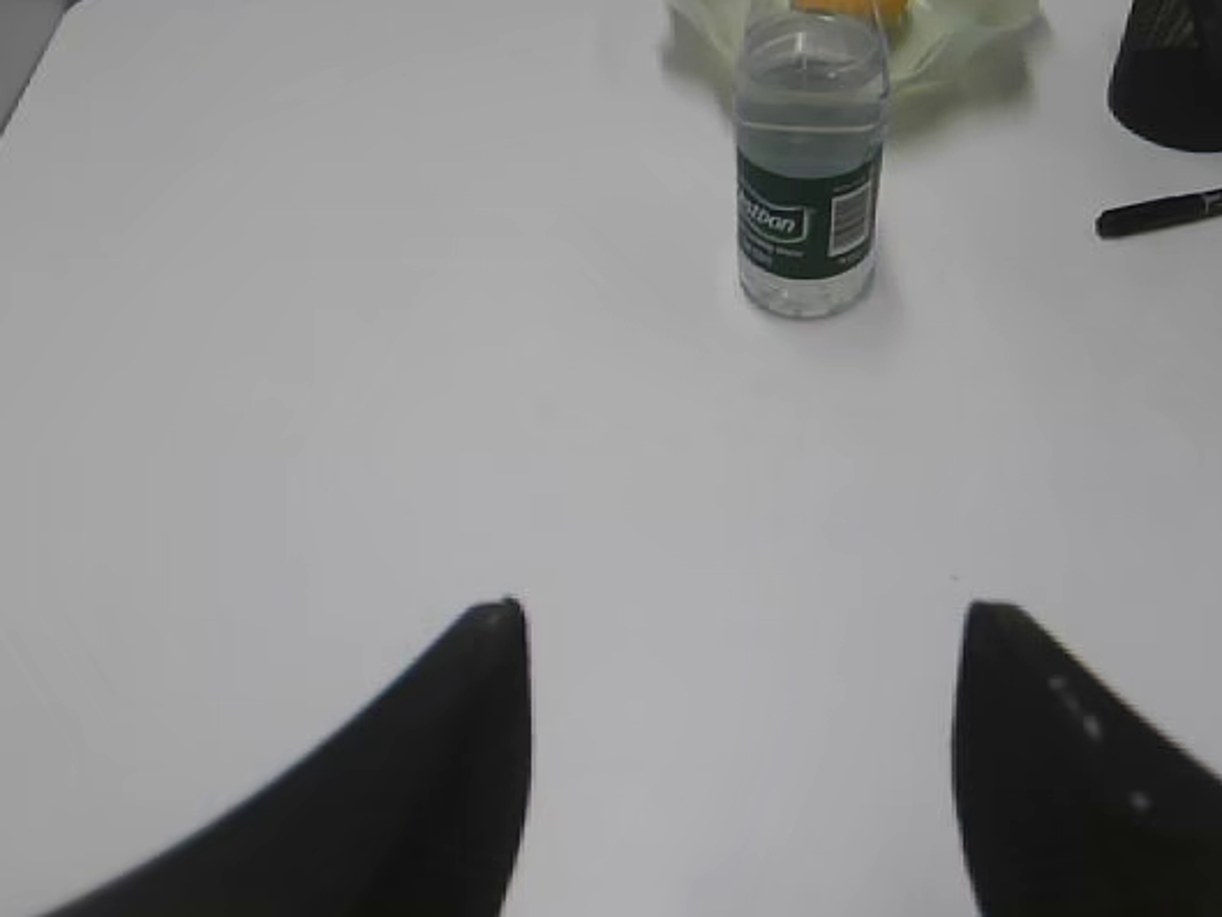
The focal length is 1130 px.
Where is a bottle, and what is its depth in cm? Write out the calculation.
Pixel: (814, 56)
Endpoints: (735, 94), (888, 94)
Apparent span = 888 - 735 = 153 px
Physical span ≈ 5.5 cm
Distance = focal length · physical span / apparent span = 1130 · 5.5 / 153 = 40.6 cm
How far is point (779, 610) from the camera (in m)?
0.387
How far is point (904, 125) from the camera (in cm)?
56.4
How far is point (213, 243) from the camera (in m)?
0.516
